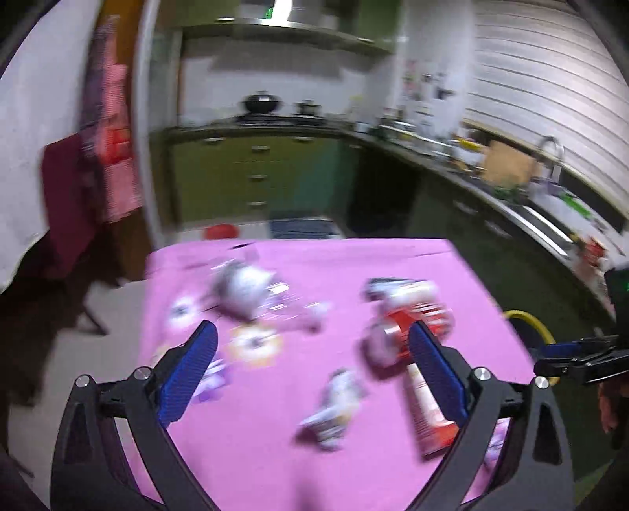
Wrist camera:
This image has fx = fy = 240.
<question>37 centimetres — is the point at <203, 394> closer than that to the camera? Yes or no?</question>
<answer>yes</answer>
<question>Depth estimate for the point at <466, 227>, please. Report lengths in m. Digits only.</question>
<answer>0.863</answer>
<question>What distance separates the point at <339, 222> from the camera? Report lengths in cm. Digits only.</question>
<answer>196.6</answer>
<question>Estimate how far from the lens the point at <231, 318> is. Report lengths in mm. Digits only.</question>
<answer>310</answer>
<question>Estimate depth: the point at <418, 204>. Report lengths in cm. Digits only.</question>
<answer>111.9</answer>
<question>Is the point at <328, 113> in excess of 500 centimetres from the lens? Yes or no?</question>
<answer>no</answer>
